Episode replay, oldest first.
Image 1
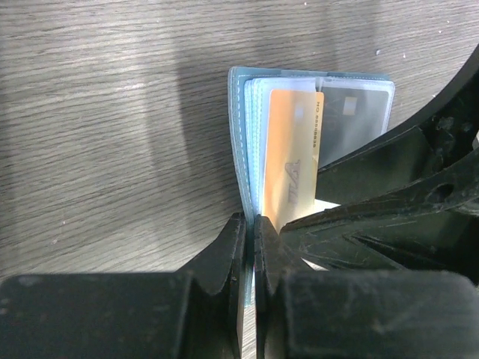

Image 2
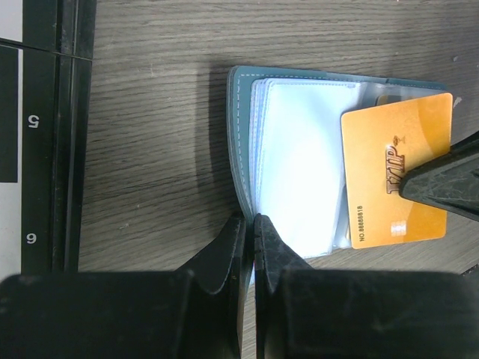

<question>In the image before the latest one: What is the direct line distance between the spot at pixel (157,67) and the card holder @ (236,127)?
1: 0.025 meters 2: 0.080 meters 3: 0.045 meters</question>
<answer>3</answer>
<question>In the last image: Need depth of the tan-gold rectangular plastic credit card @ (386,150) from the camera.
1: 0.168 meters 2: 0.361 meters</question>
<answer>1</answer>
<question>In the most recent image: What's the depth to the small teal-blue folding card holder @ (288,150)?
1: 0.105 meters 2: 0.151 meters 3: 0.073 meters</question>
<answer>2</answer>
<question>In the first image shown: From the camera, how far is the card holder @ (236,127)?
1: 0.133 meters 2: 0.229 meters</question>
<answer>1</answer>
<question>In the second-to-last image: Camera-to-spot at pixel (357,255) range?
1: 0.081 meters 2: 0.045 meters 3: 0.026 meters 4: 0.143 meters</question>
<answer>4</answer>
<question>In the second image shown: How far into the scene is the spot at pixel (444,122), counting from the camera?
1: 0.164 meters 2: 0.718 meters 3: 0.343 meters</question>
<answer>1</answer>
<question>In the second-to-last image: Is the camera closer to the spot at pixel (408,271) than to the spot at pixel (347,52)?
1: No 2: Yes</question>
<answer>2</answer>
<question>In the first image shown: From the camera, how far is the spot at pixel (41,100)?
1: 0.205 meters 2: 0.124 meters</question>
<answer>2</answer>
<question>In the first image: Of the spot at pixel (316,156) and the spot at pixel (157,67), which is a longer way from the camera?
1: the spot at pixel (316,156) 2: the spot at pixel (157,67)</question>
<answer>1</answer>
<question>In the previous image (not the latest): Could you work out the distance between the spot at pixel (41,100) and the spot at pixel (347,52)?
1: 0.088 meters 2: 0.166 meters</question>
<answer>2</answer>
